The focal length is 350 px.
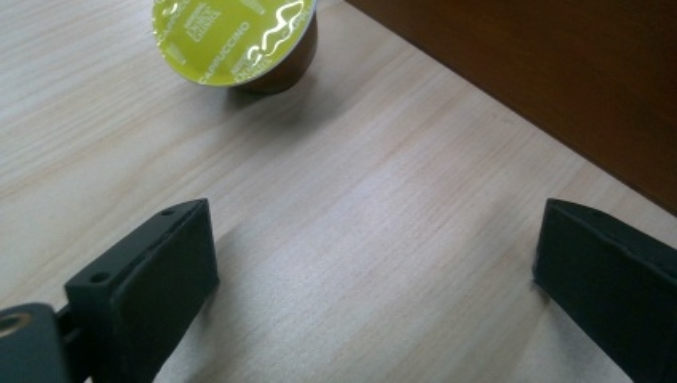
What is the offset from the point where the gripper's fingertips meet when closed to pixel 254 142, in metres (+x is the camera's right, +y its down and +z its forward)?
(-0.039, -0.025, 0.009)

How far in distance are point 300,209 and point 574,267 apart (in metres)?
0.074

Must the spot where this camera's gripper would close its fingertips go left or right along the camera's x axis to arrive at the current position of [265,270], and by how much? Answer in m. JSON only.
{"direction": "left", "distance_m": 0.031}

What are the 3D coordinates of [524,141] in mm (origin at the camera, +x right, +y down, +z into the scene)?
(65, -18, 121)

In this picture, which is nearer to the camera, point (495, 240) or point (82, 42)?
point (495, 240)

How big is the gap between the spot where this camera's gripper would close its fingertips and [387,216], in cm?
0.7

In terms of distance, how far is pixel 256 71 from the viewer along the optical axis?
0.099 metres

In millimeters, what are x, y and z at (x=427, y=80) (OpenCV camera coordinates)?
(34, -43, 135)

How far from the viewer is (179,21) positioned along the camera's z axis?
0.105 meters

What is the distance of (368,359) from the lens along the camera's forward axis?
92 millimetres

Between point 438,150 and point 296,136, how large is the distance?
0.164 feet

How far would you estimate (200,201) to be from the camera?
8.4cm

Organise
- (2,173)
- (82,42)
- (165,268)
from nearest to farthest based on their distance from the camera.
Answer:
(165,268) < (2,173) < (82,42)

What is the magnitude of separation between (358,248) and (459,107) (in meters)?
0.066

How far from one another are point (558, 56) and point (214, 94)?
0.382 feet

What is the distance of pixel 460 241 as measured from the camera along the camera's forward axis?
4.15 inches

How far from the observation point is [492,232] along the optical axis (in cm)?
10.7

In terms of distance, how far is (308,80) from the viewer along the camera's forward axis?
13.5 centimetres

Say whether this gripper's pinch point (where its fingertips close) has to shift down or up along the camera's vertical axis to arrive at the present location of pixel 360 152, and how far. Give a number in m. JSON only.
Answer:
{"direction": "up", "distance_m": 0.021}

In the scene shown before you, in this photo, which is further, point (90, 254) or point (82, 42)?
point (82, 42)

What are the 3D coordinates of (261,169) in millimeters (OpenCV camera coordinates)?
(-26, -7, 118)

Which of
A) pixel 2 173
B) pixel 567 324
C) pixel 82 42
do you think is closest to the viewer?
pixel 567 324

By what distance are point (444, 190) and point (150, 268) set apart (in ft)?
0.284

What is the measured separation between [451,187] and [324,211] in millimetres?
42

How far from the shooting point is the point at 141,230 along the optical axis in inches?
2.82

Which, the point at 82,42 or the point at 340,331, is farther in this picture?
the point at 82,42

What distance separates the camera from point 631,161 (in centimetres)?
10.6
